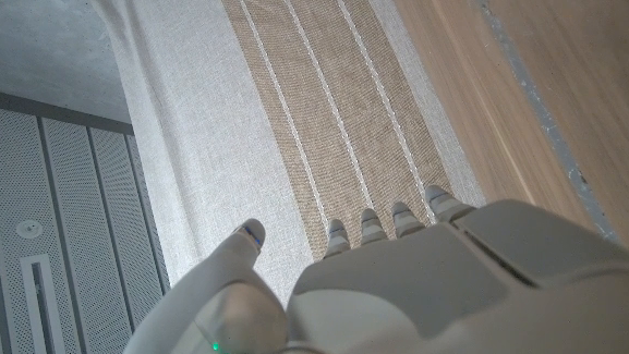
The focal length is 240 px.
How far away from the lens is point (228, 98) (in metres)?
0.632

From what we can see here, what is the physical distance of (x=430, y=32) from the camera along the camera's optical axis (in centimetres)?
40.5

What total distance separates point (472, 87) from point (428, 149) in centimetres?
15.2

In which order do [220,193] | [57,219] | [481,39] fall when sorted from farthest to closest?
[57,219], [220,193], [481,39]

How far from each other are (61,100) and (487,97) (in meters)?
1.673

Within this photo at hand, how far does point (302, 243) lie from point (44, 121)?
1360 mm

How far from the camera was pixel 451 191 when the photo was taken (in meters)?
0.449

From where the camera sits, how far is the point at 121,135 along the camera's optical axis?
1392mm

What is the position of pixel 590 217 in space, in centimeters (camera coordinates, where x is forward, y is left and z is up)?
(20.9, -24.7, -3.3)

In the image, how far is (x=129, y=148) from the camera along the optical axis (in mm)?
1397

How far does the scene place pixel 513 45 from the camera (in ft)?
0.742

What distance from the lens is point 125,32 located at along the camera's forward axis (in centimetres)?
78.2

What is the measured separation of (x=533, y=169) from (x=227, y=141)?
0.592 meters

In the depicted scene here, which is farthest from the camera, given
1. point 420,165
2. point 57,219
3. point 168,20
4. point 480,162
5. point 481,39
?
point 57,219

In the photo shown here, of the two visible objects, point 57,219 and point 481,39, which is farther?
point 57,219

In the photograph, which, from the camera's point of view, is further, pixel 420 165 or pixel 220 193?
pixel 220 193

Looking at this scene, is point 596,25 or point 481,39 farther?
point 481,39

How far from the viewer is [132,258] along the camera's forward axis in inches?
46.67

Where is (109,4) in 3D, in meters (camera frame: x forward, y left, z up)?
(0.821, 0.660, 0.508)

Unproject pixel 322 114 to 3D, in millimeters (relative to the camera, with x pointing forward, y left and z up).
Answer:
(547, -18, 126)

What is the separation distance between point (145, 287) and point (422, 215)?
1.336 m

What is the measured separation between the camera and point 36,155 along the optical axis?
103.6cm

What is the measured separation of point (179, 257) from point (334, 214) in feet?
1.452
